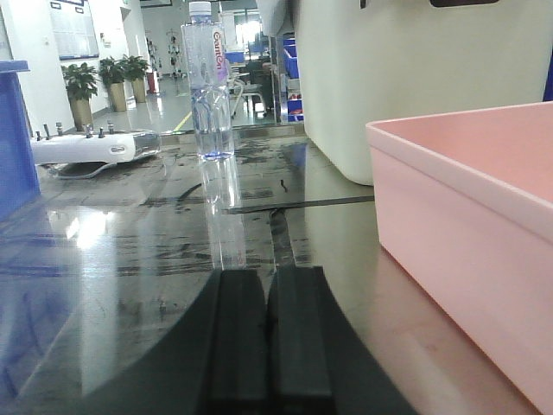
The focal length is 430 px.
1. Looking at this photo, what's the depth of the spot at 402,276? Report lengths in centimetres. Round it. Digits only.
31
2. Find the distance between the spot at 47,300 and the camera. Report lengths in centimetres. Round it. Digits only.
31
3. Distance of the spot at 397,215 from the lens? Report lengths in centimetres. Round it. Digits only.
31
